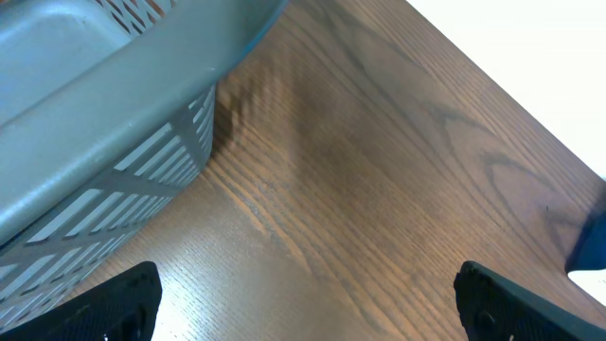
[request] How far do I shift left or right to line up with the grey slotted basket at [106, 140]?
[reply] left by 5.1 cm
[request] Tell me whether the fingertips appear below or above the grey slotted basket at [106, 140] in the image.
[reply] below
